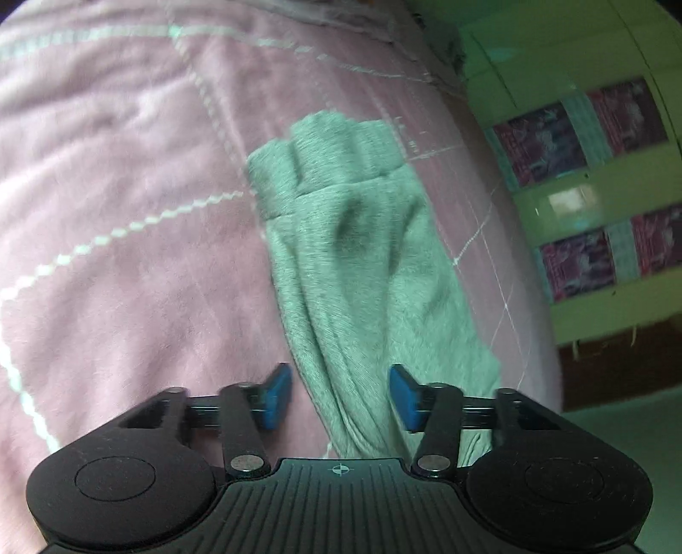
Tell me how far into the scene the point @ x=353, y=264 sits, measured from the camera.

161 mm

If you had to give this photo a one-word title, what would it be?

Laundry

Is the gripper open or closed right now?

The gripper is open.

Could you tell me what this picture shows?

A crumpled pale green cloth lies on a pink quilted surface with wavy light stitching, with a black gripper with blue tips in the foreground and green panels behind.

